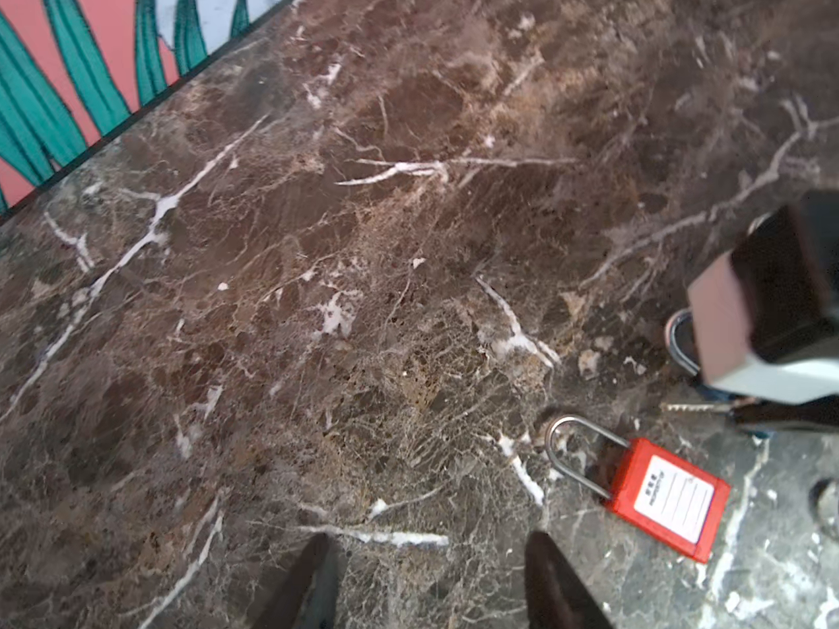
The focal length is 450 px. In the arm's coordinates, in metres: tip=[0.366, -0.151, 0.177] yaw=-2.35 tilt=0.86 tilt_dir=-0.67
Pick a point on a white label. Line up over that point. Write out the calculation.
White label: at (674, 499)
Spot straight below the gripper: (460, 521)
Error right in the image ≈ 0.107 m
Error up in the image ≈ 0.010 m
Image right, in the arm's axes = (cos(yaw), sin(yaw)) = (cos(-2.35), sin(-2.35)) = (-0.703, -0.711)
Image up, in the arm's axes = (-sin(yaw), cos(yaw)) = (0.711, -0.703)
Move = error right × image right + error up × image up = 0.107 × (-0.703, -0.711) + 0.010 × (0.711, -0.703) = (-0.068, -0.083) m
Goal = tip + move = (0.366, -0.151) + (-0.068, -0.083) = (0.298, -0.234) m
Distance to move = √((-0.068)² + (-0.083)²) = 0.107 m
Already lined up (within 0.02 m)? 0.107 ≥ 0.02, so no
